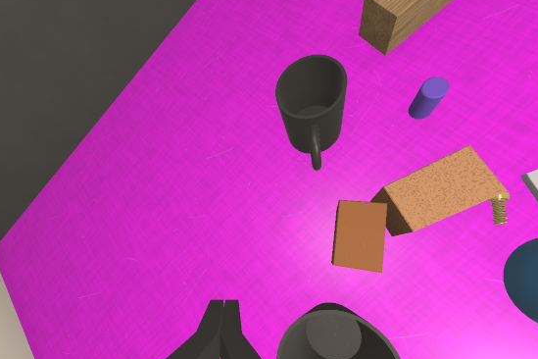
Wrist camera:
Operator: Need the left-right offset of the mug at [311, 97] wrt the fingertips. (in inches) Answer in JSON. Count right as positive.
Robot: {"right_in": 3.7}
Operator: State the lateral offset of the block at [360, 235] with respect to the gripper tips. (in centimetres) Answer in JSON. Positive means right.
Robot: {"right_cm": 12.0}
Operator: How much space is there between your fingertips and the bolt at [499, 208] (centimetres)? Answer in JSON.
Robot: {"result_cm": 28.2}
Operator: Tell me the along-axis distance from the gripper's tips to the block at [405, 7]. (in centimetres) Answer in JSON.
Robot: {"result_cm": 13.8}
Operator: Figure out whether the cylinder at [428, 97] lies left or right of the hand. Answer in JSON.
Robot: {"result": "right"}
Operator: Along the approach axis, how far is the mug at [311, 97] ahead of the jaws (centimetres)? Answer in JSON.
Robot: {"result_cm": 18.1}
